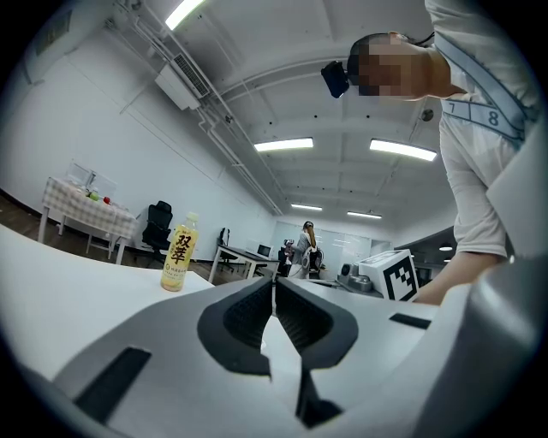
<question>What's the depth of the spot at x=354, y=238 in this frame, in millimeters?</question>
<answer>4697mm</answer>
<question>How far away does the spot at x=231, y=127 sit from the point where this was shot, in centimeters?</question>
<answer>261.3cm</answer>
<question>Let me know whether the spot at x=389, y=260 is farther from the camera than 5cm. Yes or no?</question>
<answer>yes</answer>
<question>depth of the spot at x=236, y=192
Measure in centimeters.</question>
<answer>393.8cm</answer>
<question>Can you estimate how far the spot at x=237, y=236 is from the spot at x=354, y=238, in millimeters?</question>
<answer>4529mm</answer>
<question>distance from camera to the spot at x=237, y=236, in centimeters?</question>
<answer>420.3cm</answer>
